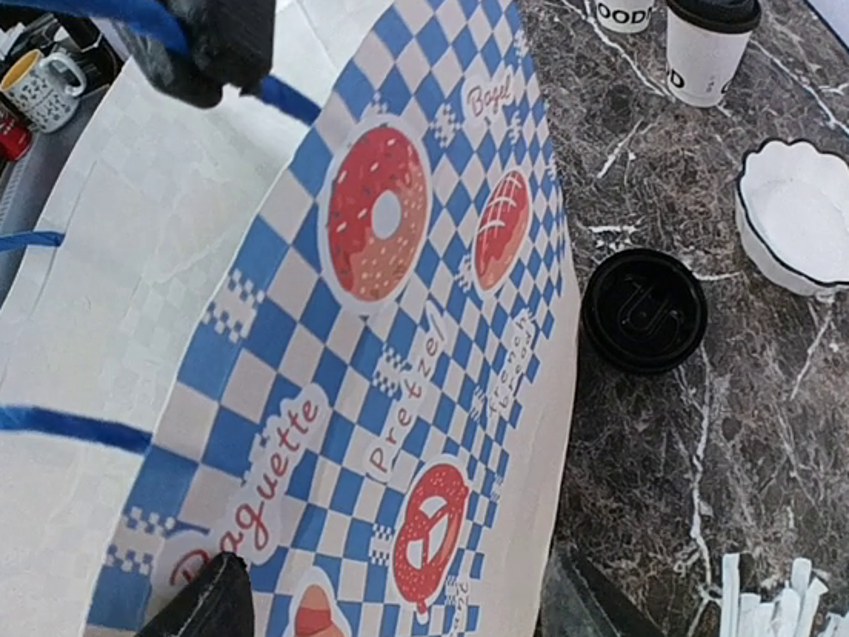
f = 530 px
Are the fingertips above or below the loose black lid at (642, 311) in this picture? below
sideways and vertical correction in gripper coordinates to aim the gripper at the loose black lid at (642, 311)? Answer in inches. right by 6.8 in, down by 2.4 in
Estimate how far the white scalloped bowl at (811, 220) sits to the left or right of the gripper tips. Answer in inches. right by 13.6 in
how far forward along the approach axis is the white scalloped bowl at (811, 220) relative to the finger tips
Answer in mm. ~282 mm
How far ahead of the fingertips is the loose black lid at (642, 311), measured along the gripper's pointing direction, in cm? ~25.2 cm
